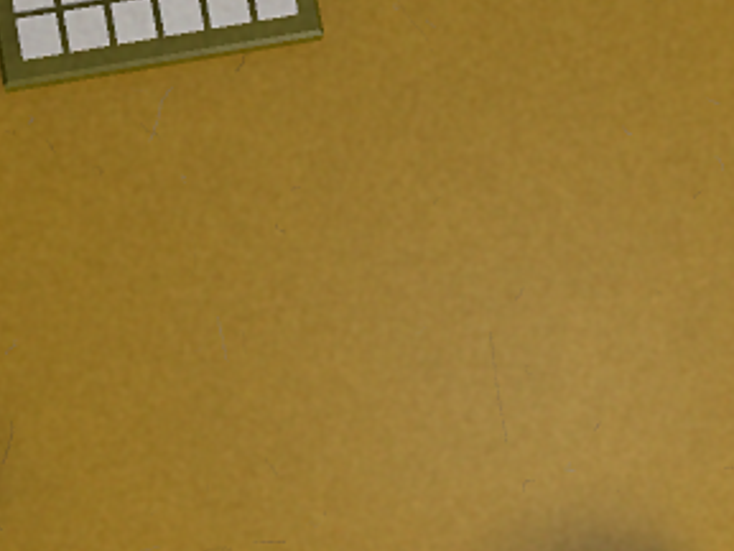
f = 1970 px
The spot at pixel (281,131) appears at a camera distance of 80.0 centimeters.
From the lens, the spot at pixel (386,358) is about 79.6 centimeters away.
The spot at pixel (172,59) and the spot at pixel (82,358) are 12.4 centimeters apart.
The distance from the spot at pixel (281,131) to the spot at pixel (258,31) is 4.1 centimeters.
